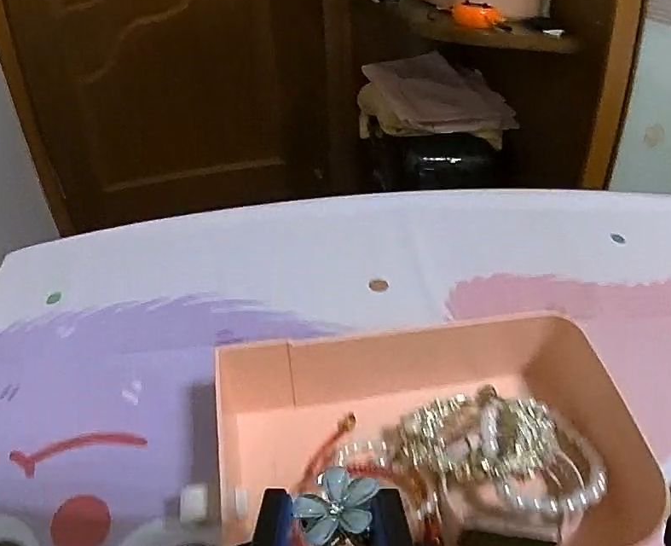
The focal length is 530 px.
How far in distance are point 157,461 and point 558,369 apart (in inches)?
8.26

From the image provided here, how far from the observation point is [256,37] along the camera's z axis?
1269mm

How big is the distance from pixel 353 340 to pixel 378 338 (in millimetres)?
12

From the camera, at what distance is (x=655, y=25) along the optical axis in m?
0.694

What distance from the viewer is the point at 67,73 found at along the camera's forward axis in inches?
48.00

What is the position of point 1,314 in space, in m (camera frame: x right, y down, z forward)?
(-0.246, 0.020, 0.332)

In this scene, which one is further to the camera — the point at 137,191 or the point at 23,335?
the point at 137,191

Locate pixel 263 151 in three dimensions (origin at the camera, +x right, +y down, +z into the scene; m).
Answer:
(-0.203, -0.353, 1.475)

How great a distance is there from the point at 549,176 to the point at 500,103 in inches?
9.09

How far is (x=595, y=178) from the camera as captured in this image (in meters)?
0.865

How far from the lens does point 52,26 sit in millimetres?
1127

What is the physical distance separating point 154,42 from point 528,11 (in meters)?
0.902

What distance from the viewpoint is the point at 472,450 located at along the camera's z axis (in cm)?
21.4

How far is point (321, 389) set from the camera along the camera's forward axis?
25.3cm

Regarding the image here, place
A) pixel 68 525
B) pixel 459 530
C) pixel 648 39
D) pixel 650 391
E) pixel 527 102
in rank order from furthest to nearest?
pixel 527 102 → pixel 648 39 → pixel 650 391 → pixel 68 525 → pixel 459 530

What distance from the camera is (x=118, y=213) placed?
4.959ft

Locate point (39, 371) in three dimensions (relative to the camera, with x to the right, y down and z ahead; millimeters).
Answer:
(-184, 54, 286)

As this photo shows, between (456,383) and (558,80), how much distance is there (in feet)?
2.726

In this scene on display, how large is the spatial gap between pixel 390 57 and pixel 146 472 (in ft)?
4.304

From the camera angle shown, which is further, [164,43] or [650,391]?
[164,43]

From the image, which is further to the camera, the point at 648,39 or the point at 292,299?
the point at 648,39

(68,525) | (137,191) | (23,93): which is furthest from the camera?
(137,191)

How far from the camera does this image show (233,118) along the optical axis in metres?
1.402
